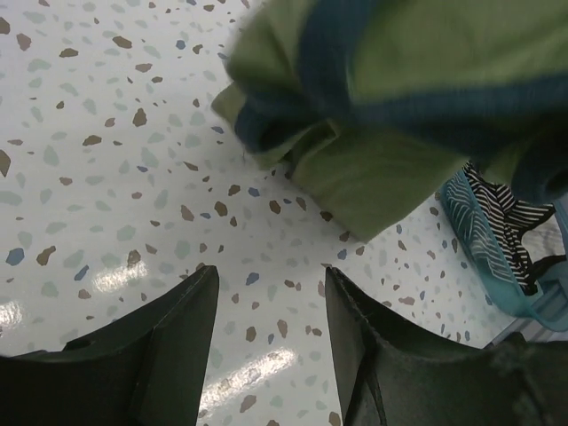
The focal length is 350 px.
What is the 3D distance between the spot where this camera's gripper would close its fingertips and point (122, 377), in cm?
9.0

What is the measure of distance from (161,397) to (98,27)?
18.06 inches

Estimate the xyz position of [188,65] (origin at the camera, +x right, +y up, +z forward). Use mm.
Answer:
(-130, 194, 444)

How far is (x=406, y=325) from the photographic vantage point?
0.085 m

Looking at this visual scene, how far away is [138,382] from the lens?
68 mm

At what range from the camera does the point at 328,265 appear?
17.76 inches

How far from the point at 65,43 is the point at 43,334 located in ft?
1.006

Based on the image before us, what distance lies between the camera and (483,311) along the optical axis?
22.22 inches

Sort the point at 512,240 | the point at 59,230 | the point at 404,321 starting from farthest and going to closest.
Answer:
the point at 512,240
the point at 59,230
the point at 404,321

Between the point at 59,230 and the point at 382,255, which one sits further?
the point at 382,255

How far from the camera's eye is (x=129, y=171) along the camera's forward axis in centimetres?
36.8

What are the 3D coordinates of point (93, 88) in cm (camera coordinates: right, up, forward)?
(-21.6, 14.1, 37.7)

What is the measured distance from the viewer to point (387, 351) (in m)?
0.067

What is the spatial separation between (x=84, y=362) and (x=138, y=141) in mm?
375

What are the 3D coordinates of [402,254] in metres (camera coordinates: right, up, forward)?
(0.169, -0.058, 0.519)

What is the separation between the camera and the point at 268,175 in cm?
45.0

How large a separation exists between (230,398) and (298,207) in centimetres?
23.5

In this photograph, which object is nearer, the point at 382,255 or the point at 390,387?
the point at 390,387

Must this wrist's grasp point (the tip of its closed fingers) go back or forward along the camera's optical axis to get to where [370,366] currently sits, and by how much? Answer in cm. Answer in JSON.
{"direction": "back", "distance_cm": 7.4}

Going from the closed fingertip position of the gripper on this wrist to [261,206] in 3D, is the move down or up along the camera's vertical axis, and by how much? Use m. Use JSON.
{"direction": "up", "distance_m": 0.036}

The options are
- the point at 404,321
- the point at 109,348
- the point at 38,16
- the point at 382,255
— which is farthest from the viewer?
the point at 382,255

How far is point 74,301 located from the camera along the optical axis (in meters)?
0.311

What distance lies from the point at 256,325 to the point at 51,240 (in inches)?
8.62

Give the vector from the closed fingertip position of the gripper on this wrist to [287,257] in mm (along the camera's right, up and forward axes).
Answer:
(6, -27, 279)

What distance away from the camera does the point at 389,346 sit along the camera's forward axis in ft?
0.228
